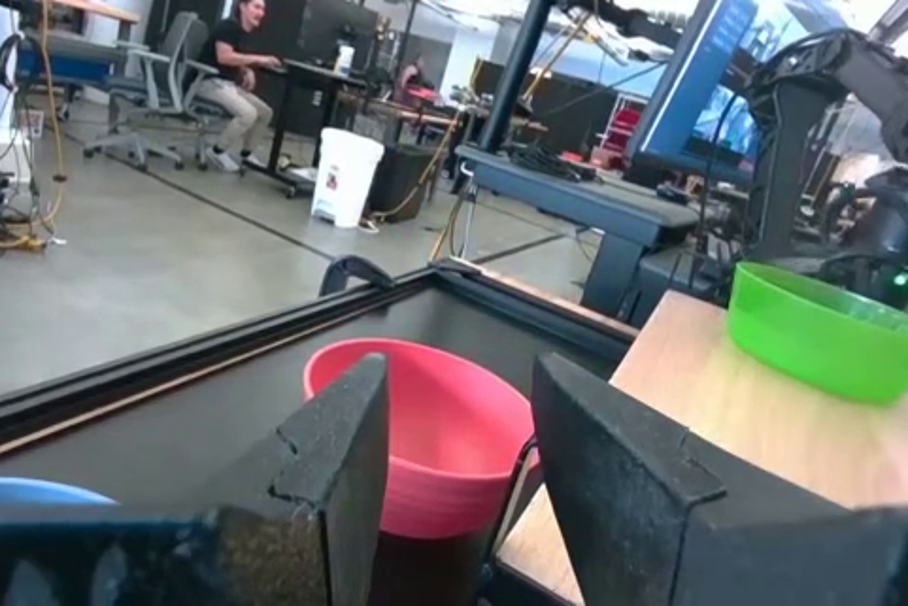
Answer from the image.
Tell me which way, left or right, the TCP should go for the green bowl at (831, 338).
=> Easy: right.
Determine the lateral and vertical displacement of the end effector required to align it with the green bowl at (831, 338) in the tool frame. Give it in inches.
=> Go 9.1 inches right and 3.9 inches down.
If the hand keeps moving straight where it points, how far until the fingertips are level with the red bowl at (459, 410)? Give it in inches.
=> 10.7 inches ahead.
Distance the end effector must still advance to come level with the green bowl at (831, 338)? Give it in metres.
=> 0.218 metres more.
